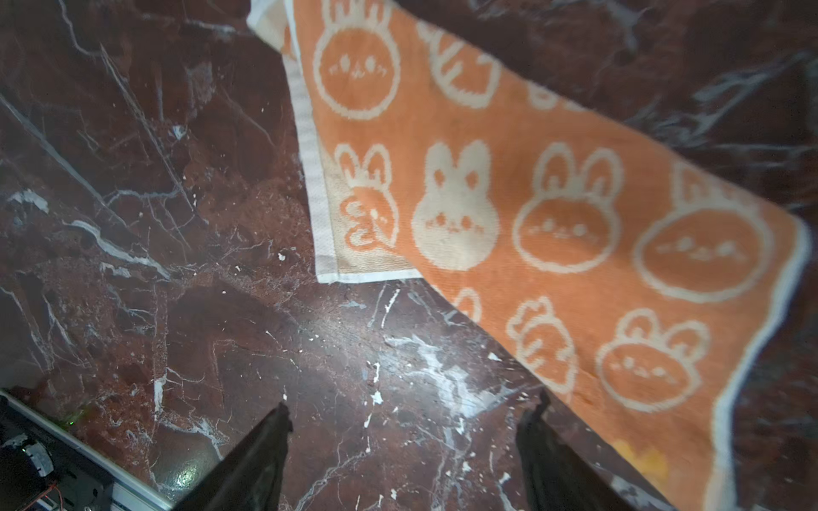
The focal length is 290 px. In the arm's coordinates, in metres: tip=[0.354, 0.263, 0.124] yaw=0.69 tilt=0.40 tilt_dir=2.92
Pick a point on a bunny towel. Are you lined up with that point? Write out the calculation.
Bunny towel: at (623, 268)
Where the gripper would land: (435, 306)
Offset right in the image ≈ 0.100 m
Offset up in the image ≈ 0.035 m
Image right, in the arm's axes = (cos(yaw), sin(yaw)) = (cos(0.69), sin(0.69)) = (0.771, 0.637)
Image up, in the arm's axes = (-sin(yaw), cos(yaw)) = (-0.637, 0.771)
Move = offset right · image right + offset up · image up = 0.100 · (0.771, 0.637) + 0.035 · (-0.637, 0.771) = (0.055, 0.091) m
Goal = tip + move = (0.354, 0.263) + (0.055, 0.091) = (0.409, 0.354) m
Distance to move = √(0.055² + 0.091²) = 0.106 m
Lined up (within 0.02 m)? 0.106 ≥ 0.02, so no
